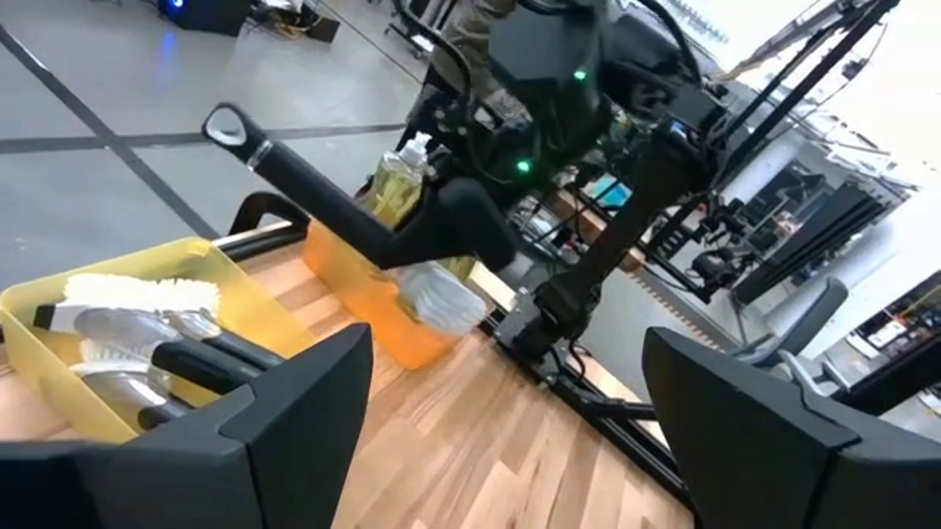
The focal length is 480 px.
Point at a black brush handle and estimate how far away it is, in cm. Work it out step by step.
Position in the image: (197, 362)
Opposite edges: (197, 384), (213, 348)
Size in pixels = √((213 - 197)² + (384 - 348)²) = 39 px
True size ≈ 3.1 cm
Distance = focal length × true size / size in pixels = 480 × 3.1 / 39 = 38.2 cm
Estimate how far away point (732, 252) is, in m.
1.653
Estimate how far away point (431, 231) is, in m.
0.358
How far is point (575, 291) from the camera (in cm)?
71.9
